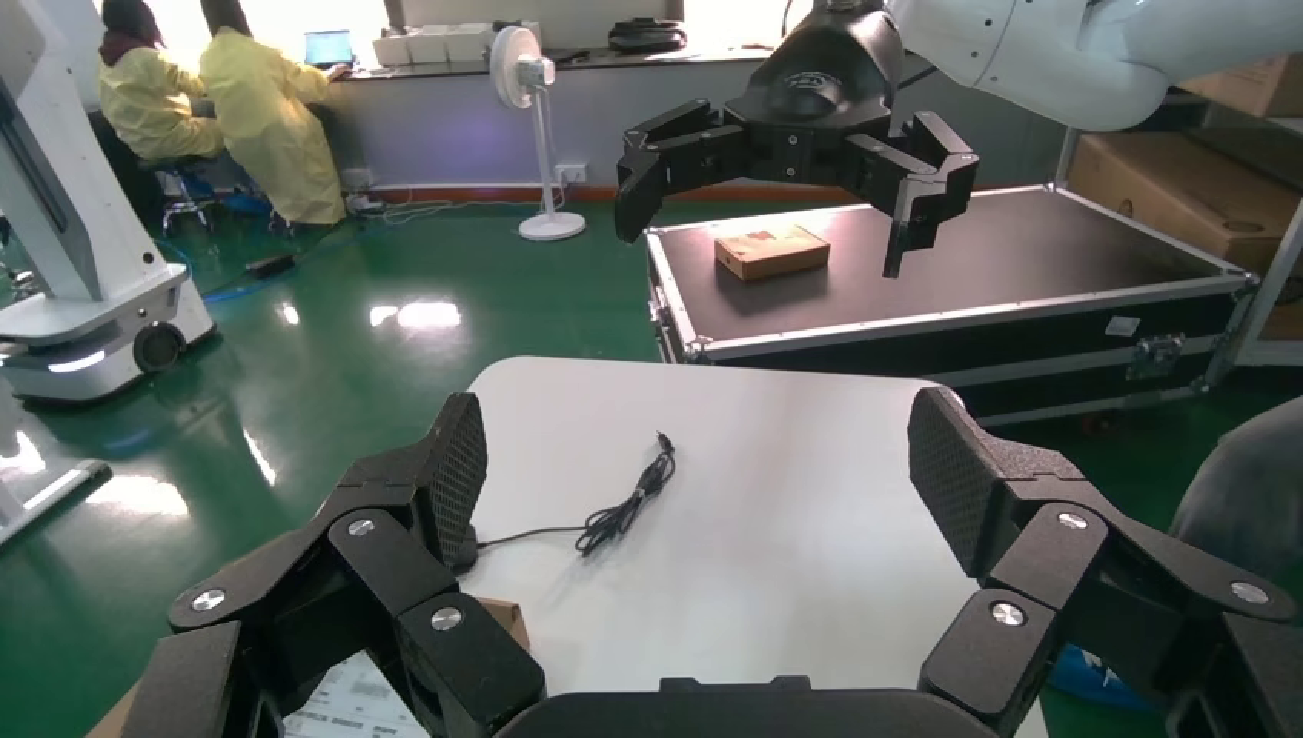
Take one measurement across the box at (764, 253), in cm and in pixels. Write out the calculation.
Actual size ≈ 27.0 cm
Endpoints: (719, 262), (826, 241)
Size in pixels = sqrt((826 - 719)^2 + (262 - 241)^2) = 109 px
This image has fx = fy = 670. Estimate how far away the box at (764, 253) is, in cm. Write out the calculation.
Distance from the camera = focal length * actual size / size in pixels = 670 * 27.0 / 109 = 166.0 cm
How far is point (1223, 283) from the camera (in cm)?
143.4
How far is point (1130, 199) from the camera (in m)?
2.030
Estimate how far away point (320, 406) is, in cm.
206.6
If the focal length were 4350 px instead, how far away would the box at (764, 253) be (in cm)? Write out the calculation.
Distance from the camera = focal length * actual size / size in pixels = 4350 * 27.0 / 109 = 1077.5 cm
